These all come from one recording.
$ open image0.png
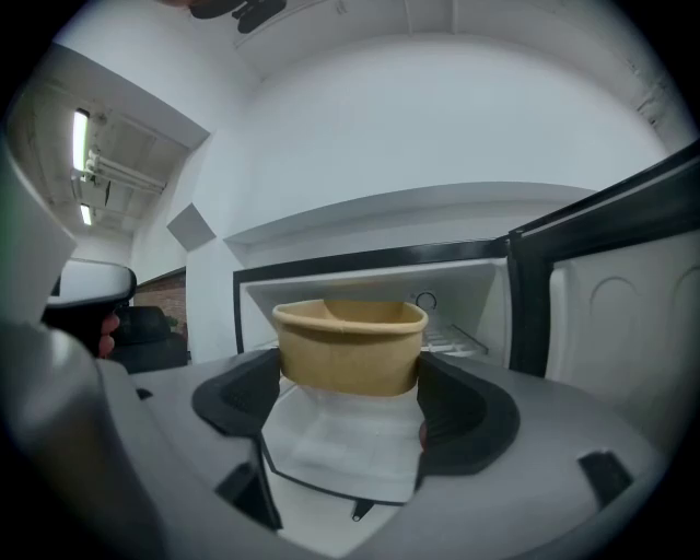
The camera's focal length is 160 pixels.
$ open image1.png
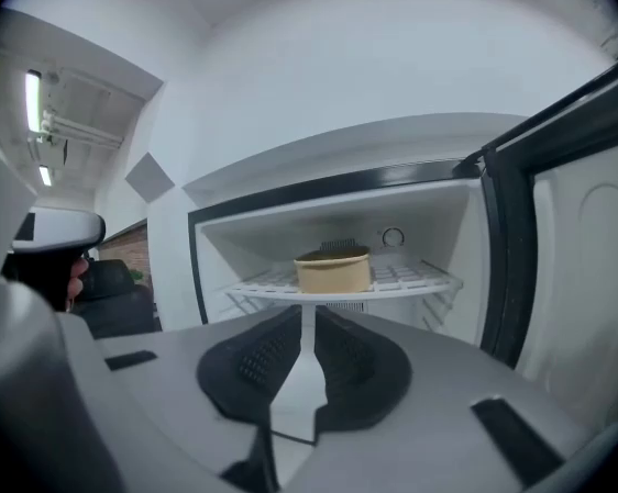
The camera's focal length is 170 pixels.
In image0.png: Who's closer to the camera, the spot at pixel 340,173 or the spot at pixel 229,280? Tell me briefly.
It's the spot at pixel 340,173.
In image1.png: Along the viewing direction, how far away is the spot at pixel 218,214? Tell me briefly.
It's roughly 21.8 cm from the lens.
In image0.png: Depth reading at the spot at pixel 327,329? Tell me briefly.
I'd say 7.2 cm.
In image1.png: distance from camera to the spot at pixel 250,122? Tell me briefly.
50.2 cm from the camera.
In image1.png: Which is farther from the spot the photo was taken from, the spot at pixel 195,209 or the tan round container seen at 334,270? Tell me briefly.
That would be the spot at pixel 195,209.
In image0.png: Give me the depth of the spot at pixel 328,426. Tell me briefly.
Close to 38.3 cm.
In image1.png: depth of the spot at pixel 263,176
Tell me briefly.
Maybe 66.9 cm.
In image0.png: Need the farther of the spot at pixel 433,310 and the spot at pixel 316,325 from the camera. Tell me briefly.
The spot at pixel 433,310 sits farther back.
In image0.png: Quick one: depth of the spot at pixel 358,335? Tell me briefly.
Maybe 7.1 cm.
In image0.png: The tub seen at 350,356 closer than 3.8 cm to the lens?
No.
